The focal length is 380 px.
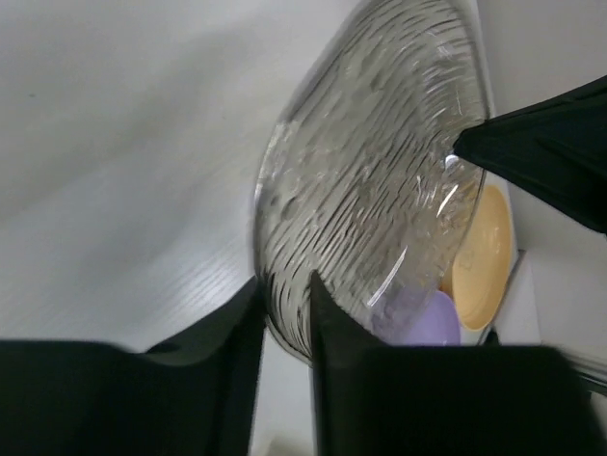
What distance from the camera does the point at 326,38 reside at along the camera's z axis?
303 millimetres

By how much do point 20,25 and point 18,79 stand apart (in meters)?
0.024

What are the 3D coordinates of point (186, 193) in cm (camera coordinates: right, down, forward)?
(-7.1, -2.1, 22.9)

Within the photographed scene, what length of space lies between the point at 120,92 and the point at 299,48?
0.460ft

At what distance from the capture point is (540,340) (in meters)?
0.825

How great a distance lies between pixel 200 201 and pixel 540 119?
0.613ft

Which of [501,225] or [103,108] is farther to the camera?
[501,225]

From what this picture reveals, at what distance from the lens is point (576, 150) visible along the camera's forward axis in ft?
0.572

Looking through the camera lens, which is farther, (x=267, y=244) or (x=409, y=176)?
(x=409, y=176)

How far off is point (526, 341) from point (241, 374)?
843 millimetres

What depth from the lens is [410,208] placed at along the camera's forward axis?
0.663 feet

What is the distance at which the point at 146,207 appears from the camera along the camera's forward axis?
21.3 centimetres

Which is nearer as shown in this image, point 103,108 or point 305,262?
point 305,262

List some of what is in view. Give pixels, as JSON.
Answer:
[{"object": "plate", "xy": [369, 162]}]

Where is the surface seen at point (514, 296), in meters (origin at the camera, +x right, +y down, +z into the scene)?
(0.379, 0.123, 0.674)

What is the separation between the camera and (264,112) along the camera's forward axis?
265mm

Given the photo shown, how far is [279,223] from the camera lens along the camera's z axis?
0.498 feet

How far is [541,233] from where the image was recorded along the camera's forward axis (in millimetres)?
671
